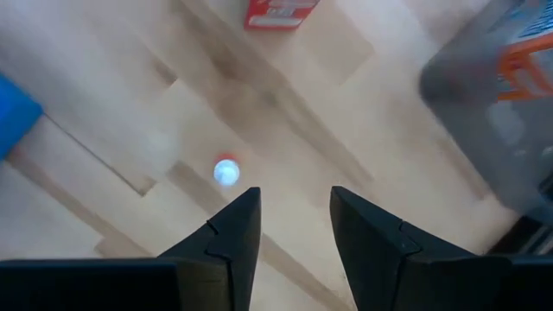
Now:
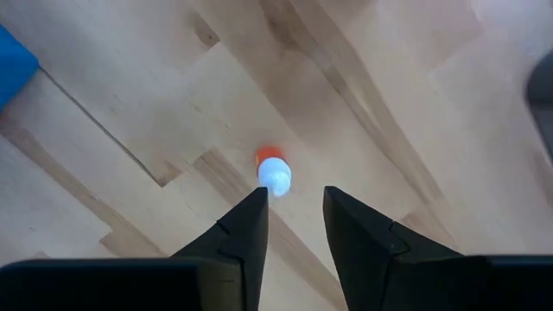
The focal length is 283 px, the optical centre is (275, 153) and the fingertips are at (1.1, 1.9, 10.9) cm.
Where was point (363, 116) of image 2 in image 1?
[297, 124]
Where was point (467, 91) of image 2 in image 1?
[374, 96]
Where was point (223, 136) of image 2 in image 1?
[187, 150]
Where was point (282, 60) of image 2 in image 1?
[227, 88]
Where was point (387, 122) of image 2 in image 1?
[317, 126]
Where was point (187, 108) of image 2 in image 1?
[156, 132]
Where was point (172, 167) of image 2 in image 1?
[149, 179]
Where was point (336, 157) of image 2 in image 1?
[280, 158]
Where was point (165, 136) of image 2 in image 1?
[141, 154]
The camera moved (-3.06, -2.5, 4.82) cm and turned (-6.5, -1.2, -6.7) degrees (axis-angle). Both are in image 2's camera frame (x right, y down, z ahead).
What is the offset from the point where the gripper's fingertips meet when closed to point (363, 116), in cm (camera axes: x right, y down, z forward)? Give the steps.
In image 1: (297, 124)
Lens distortion: small
Without the rotation = (297, 124) rotated by (6.5, 1.2, 6.7) degrees = (309, 94)
Shift in x = 309 - 363 = -54 px
Pixels from centre = 309 - 275 = 34 px
Depth = (focal length * move right - pixels from centre * move ahead) / shift = (283 * (-3.06) - 34 * 4.82) / (-54) = (-865.98 - 163.88) / (-54) = -1029.86 / (-54) = 19.1 cm
Right of the camera = (x - centre x) * depth / focal length = (363 - 275) * 19.1 / 283 = 5.9 cm
Down from the camera = (y - centre y) * depth / focal length = (116 - 153) * 19.1 / 283 = -2.5 cm
Offset = (right, down, depth) - fingertips = (5.9, -2.5, 19.1) - (1.1, 1.9, 10.9) = (4.8, -4.4, 8.2) cm
Is that point where the fingertips would close? no
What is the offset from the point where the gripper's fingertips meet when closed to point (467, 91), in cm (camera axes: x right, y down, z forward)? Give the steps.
In image 1: (374, 96)
Lens distortion: small
Without the rotation = (374, 96) rotated by (6.5, 1.2, 6.7) degrees = (392, 74)
Shift in x = 392 - 467 = -75 px
Pixels from centre = 392 - 275 = 117 px
Depth = (focal length * move right - pixels from centre * move ahead) / shift = (283 * (-3.06) - 117 * 4.82) / (-75) = (-865.98 - 563.94) / (-75) = -1429.92 / (-75) = 19.1 cm
Right of the camera ~ 13.2 cm
Down from the camera ~ -4.3 cm
Offset = (right, down, depth) - fingertips = (13.2, -4.3, 19.1) - (1.1, 1.9, 10.9) = (12.1, -6.2, 8.2) cm
Is that point where the fingertips would close? no
